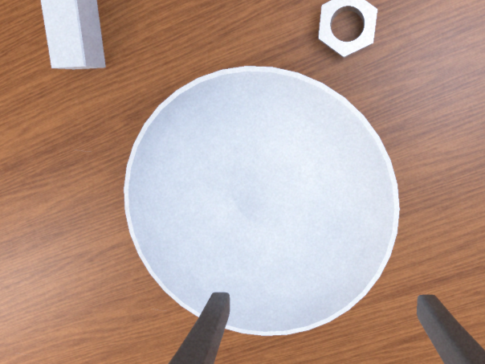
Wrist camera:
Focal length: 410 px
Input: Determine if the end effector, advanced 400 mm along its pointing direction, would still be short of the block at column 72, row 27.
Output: No.
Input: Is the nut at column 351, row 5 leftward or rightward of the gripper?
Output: right
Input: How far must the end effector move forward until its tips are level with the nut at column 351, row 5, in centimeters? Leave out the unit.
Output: 17.0
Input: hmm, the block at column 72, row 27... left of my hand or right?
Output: left
